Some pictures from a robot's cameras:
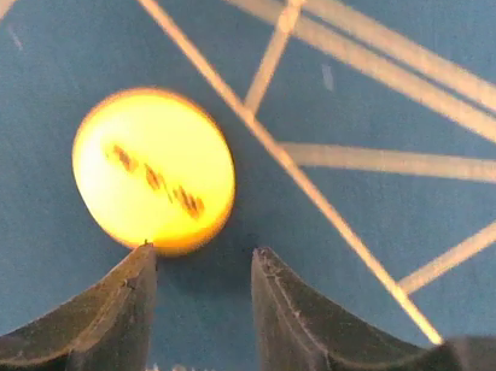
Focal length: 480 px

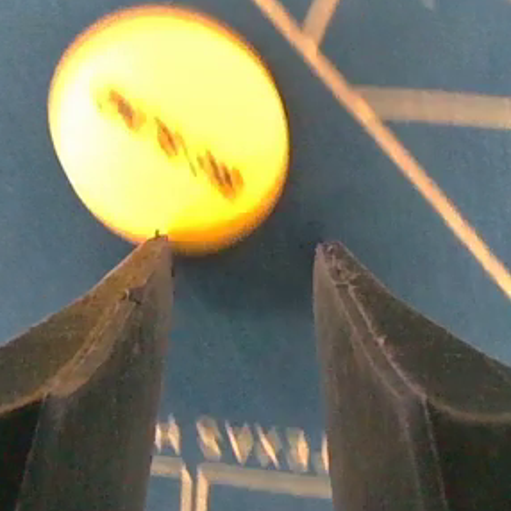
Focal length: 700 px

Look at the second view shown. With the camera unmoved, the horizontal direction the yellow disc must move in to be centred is right.
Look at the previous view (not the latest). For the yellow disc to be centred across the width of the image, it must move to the right.
